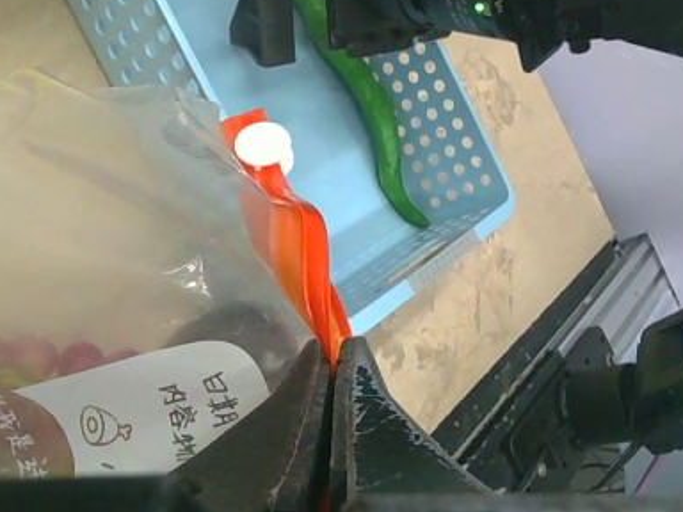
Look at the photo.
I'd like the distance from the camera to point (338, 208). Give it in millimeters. 483
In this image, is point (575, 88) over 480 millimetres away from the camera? Yes.
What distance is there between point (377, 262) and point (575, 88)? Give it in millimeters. 426
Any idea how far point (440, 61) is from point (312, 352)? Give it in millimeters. 376
